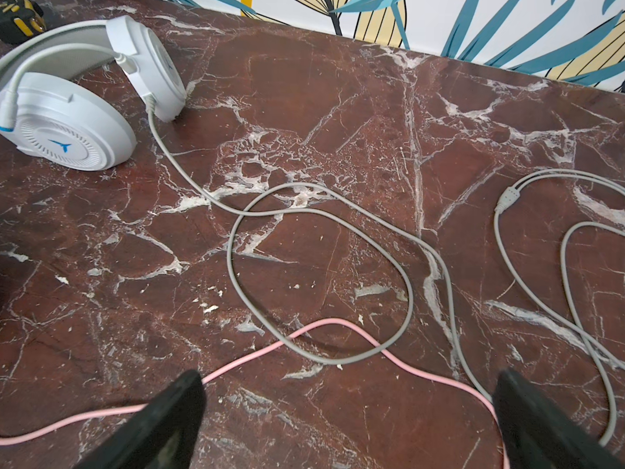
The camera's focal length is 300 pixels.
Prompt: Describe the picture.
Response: White headphones with a looping grey cable and a pink cable lie on a reddish-brown marbled surface, with two dark gripper fingers at the bottom edge.

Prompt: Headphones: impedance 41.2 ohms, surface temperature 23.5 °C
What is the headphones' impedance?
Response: 41.2 ohms

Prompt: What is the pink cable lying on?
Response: a dark reddish-brown surface

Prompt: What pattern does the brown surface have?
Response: marble-like pale veins

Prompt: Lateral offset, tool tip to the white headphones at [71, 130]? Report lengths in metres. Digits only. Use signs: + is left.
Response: 0.241

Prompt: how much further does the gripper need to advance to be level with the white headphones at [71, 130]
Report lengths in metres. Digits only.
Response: 0.206

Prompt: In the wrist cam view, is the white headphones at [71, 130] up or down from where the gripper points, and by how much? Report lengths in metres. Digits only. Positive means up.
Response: 0.032

